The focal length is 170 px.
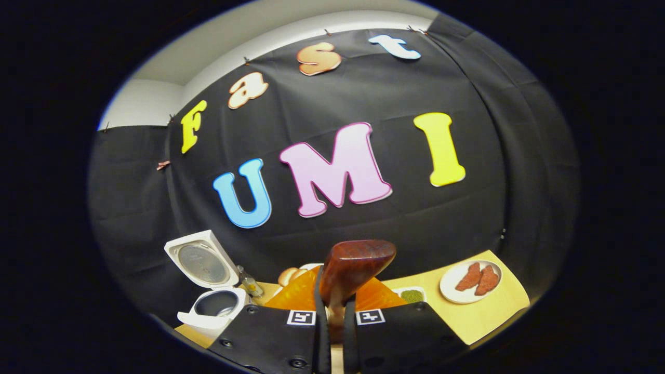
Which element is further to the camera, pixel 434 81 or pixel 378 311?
pixel 434 81

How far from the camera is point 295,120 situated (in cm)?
58.9

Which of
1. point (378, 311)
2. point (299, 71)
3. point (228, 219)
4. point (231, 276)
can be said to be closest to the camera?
point (378, 311)

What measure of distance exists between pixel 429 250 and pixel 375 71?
0.86m

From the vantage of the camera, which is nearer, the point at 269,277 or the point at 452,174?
the point at 452,174

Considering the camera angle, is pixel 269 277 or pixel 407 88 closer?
pixel 407 88

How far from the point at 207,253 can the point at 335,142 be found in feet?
1.99

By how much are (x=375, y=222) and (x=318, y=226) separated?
21.6 cm

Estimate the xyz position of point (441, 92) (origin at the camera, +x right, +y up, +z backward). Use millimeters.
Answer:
(454, 467, -466)

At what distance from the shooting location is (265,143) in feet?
2.04

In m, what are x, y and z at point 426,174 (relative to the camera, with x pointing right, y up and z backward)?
(0.332, 0.067, -0.524)

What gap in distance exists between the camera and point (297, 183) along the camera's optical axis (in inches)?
24.39

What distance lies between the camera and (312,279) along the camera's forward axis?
10.5 centimetres

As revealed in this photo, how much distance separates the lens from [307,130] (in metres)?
0.59

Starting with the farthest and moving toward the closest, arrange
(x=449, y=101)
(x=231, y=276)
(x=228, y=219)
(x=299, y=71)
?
1. (x=228, y=219)
2. (x=299, y=71)
3. (x=449, y=101)
4. (x=231, y=276)

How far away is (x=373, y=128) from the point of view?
21.39 inches

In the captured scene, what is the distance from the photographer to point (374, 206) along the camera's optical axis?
1.885 ft

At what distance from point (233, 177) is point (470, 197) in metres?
1.02

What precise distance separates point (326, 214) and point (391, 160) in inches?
12.76

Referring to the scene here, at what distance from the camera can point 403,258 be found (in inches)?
22.54

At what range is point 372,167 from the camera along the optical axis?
56.0cm

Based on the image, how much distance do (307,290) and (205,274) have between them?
583 mm

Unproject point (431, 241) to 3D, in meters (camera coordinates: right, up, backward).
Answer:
(0.387, -0.226, -0.542)
